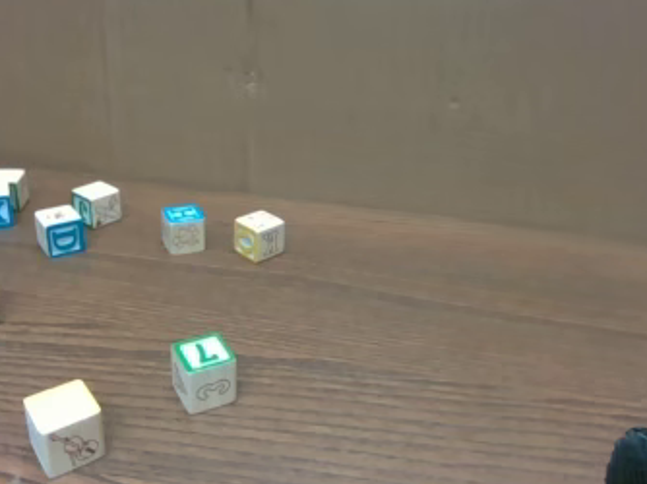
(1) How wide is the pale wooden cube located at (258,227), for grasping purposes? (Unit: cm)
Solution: 4.0 centimetres
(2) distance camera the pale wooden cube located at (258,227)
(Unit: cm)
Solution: 50.9 centimetres
